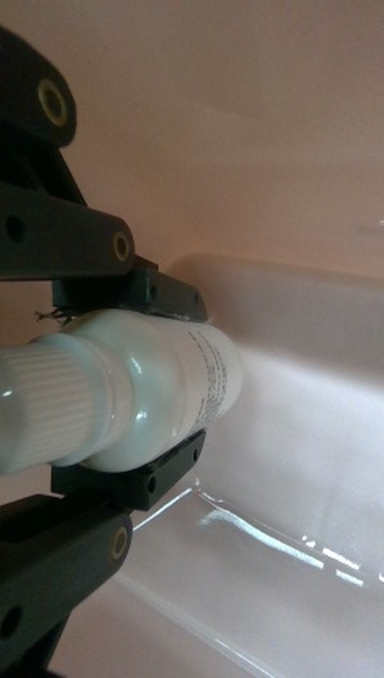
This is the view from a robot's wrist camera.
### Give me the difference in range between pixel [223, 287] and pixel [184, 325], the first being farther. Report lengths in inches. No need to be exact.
Around 2in deeper.

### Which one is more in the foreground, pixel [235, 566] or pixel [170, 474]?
That's pixel [170, 474].

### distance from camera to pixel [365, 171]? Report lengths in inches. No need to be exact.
I'd estimate 5in.

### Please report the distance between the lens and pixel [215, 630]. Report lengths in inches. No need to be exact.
Close to 5in.

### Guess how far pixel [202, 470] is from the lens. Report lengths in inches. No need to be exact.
It's about 5in away.

